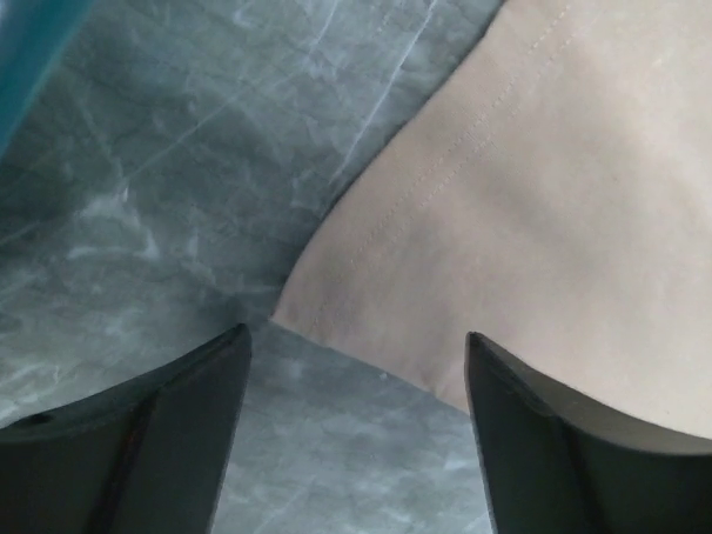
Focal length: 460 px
fingertips to the tan cloth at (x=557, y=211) along approach axis	43 millimetres
side offset from the gripper to the tan cloth	right: 70 millimetres
